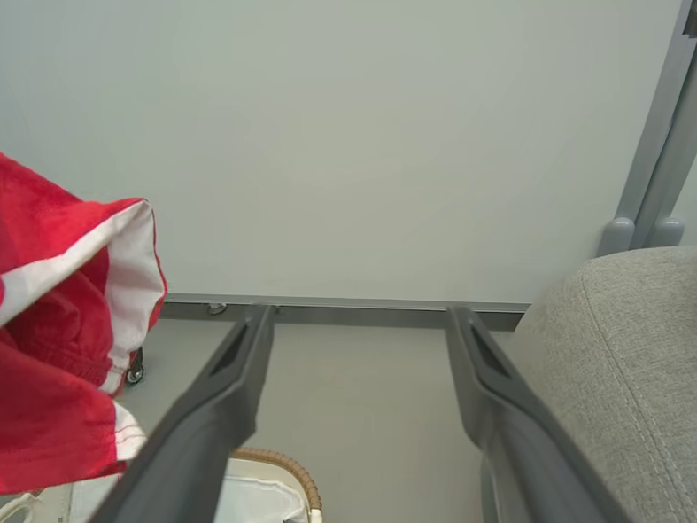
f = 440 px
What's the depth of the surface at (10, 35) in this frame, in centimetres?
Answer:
roughly 55.5 cm
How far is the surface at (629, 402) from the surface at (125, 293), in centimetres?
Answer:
roughly 29.1 cm
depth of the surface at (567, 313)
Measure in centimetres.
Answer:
roughly 34.1 cm
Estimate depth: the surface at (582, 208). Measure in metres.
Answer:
roughly 0.607 m
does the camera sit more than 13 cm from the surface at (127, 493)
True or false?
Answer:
false
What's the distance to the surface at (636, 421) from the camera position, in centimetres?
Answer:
roughly 24.2 cm
